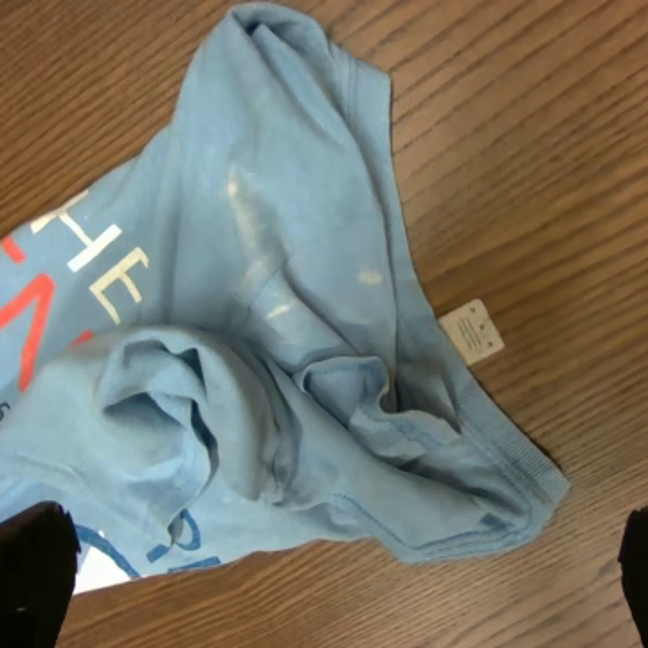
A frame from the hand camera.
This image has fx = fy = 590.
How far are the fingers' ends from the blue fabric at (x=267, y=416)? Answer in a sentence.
The blue fabric at (x=267, y=416) is located 14.6 cm from the end effector's fingertips.
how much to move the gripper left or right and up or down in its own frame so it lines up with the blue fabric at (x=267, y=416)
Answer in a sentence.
To center the blue fabric at (x=267, y=416) on the tool axis, the gripper moves 3.3 cm left and 6.3 cm down.
